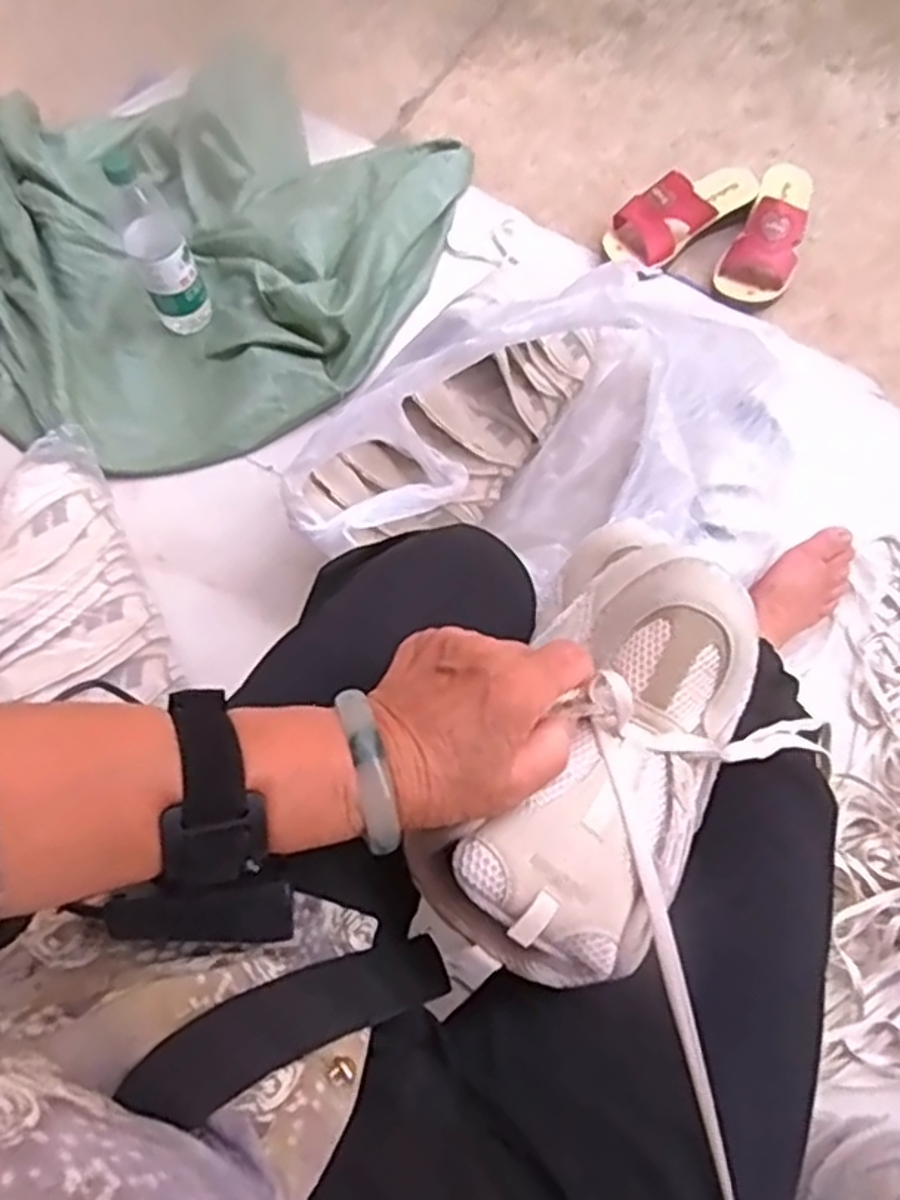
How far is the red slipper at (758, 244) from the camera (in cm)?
104.3
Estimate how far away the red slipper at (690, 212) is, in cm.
104.9
